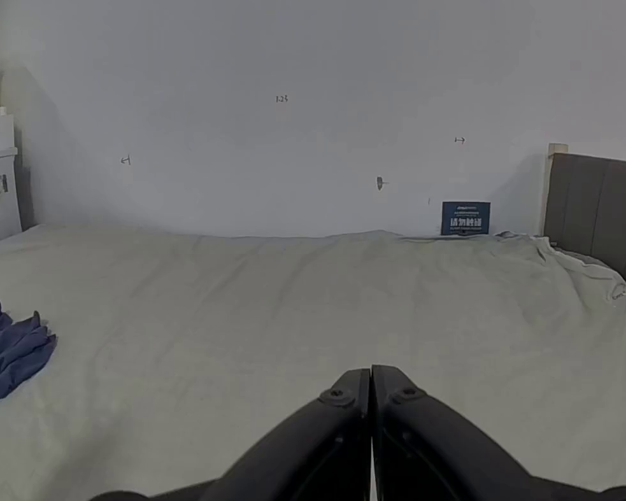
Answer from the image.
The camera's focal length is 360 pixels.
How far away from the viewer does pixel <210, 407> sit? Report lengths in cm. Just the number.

44.8

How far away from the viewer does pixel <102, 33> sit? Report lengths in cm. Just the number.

115.0

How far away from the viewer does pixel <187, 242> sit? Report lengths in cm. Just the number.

113.7

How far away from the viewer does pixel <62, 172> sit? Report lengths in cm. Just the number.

136.0

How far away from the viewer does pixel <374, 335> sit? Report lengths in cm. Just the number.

59.7

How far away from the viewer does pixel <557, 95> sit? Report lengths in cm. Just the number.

100.1

